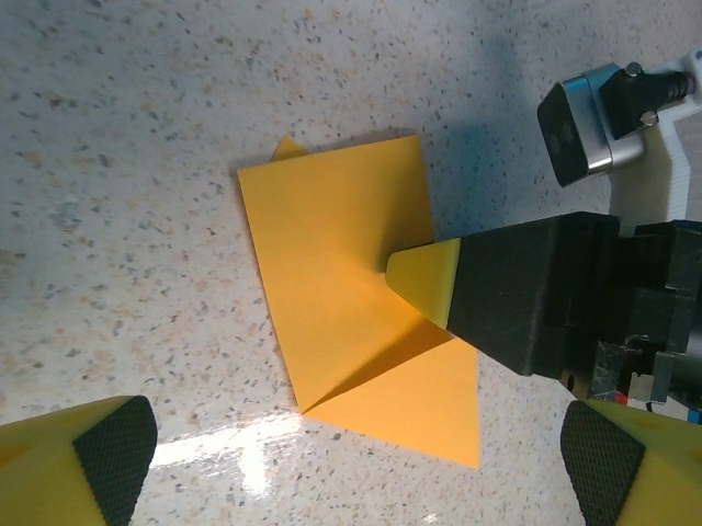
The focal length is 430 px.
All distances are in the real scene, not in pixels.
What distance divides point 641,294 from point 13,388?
0.617 feet

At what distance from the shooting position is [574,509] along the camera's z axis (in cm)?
35.2

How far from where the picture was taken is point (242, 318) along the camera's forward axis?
6.30 inches

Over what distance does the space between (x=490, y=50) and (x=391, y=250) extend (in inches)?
5.21

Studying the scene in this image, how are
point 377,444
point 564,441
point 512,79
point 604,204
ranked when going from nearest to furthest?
point 564,441, point 377,444, point 512,79, point 604,204

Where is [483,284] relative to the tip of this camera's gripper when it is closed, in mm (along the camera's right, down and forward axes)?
(48, -26, 65)

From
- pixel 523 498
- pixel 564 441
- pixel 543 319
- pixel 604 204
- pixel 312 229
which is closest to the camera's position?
pixel 564 441

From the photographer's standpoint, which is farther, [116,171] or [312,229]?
[312,229]

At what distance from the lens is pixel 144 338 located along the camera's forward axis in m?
0.139

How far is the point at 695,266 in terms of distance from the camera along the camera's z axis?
130mm

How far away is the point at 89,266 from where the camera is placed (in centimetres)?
12.8

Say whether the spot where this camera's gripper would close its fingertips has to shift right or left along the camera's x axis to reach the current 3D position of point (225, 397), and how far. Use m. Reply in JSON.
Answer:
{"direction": "left", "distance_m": 0.048}

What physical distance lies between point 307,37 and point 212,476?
17.2cm

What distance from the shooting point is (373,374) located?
198 mm

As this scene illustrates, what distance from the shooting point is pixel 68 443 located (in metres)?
0.069

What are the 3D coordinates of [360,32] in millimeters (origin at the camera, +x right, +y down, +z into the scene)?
(4, -99, 182)

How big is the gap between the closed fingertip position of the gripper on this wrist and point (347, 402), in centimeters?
10.2

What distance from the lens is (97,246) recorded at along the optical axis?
12.9cm

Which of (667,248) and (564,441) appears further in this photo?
(667,248)

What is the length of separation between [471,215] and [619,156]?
0.081m

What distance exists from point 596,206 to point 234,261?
0.969ft

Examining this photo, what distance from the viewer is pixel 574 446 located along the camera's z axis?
8.7cm

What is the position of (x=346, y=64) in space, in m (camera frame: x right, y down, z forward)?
(-0.002, -0.084, 0.179)

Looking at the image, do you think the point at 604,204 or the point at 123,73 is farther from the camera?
the point at 604,204

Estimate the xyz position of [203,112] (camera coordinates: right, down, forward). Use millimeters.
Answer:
(-50, -51, 145)

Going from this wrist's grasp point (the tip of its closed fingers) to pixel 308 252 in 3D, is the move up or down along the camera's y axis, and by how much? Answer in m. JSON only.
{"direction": "up", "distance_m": 0.038}

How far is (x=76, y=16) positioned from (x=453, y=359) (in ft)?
0.712
